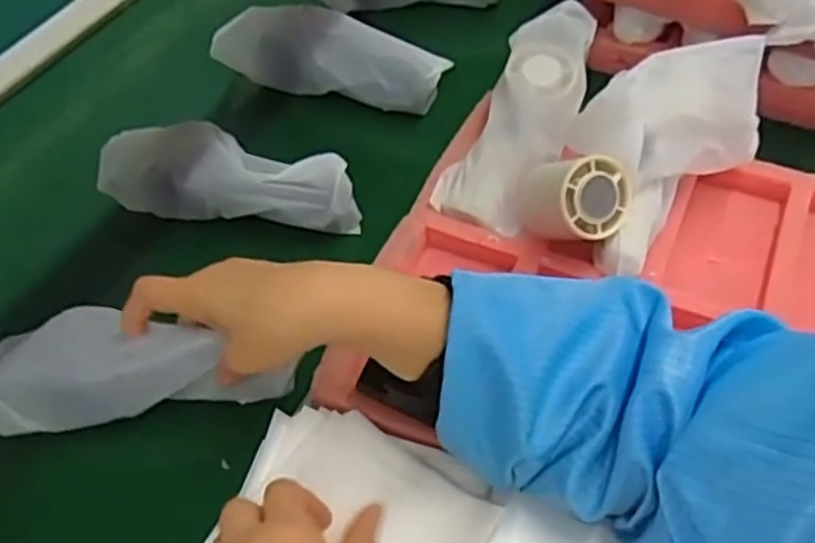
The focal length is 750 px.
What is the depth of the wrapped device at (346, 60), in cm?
66.9
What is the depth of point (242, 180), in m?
0.555
